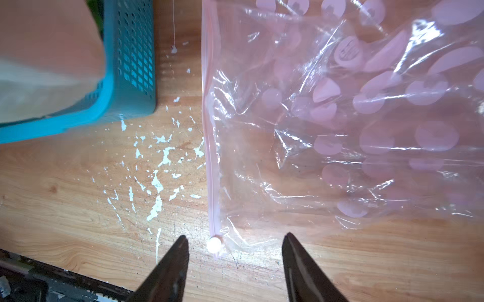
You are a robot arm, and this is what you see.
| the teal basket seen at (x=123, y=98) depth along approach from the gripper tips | 13.1 cm |
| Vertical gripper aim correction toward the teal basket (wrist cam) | up |
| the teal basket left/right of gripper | left |
